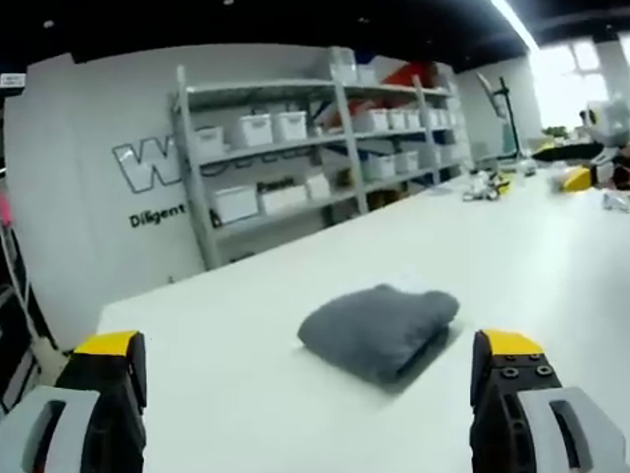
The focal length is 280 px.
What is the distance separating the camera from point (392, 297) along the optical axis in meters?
0.433

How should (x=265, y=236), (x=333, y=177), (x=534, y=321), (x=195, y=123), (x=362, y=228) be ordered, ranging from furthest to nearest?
(x=333, y=177)
(x=265, y=236)
(x=195, y=123)
(x=362, y=228)
(x=534, y=321)

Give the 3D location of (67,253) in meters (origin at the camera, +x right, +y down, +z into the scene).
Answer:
(-2.073, 0.208, 1.698)

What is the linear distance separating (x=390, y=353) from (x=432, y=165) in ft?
12.269

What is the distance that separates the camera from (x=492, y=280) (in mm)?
486

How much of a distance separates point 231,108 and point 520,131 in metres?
5.349

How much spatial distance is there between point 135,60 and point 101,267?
6.484 feet

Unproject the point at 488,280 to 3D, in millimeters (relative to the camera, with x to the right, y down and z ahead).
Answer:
(351, 96, 493)

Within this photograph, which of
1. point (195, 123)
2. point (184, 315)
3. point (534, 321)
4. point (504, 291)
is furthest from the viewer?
point (195, 123)

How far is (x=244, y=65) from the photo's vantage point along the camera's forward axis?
260.8 centimetres

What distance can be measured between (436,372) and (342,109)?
2.627 m

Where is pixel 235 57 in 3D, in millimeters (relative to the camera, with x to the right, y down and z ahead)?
(-864, -1926, 2543)

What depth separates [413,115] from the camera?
3313 mm

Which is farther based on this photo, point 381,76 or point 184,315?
point 381,76

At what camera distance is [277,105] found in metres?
2.822

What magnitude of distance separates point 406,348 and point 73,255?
8.454 ft

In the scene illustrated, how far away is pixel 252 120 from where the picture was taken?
201.7 cm

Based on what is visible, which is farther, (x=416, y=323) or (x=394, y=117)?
(x=394, y=117)

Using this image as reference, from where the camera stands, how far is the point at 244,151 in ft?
6.681

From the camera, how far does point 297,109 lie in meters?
2.974

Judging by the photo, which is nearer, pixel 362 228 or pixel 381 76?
pixel 362 228

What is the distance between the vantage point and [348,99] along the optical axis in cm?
321.8

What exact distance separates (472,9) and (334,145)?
2.880 m
